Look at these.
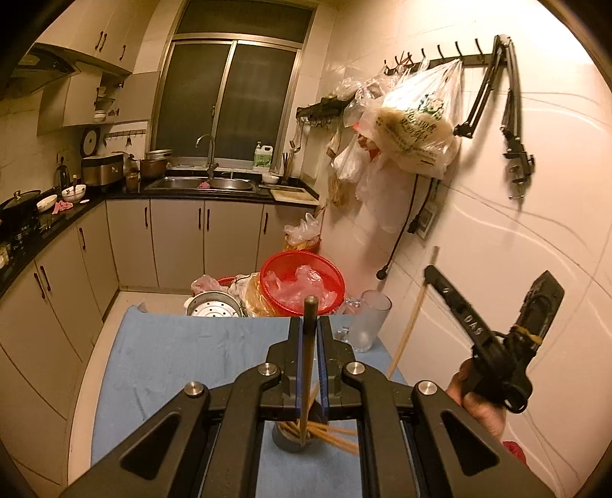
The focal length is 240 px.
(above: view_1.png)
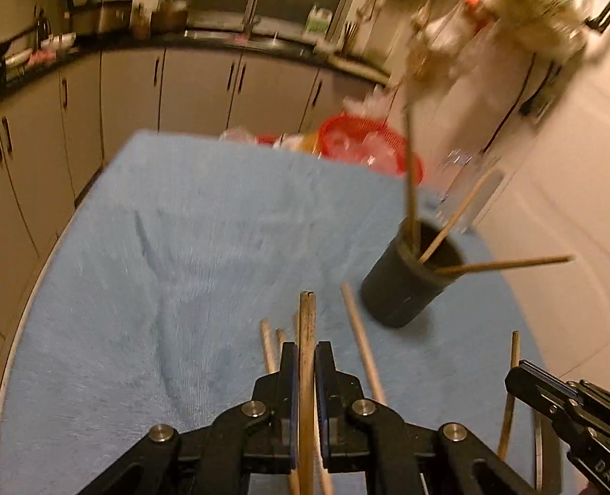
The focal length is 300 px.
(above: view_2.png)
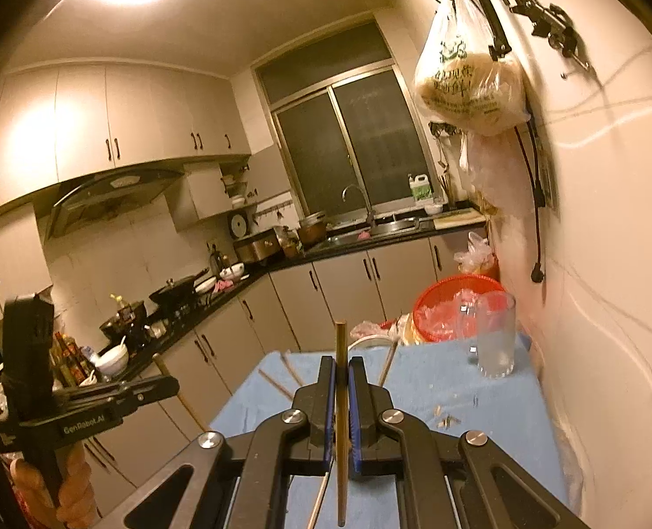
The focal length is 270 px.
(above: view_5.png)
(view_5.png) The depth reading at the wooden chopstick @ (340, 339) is 110 mm.
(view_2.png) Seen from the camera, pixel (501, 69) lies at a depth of 508 mm.
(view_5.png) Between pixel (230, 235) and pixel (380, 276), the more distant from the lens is pixel (230, 235).
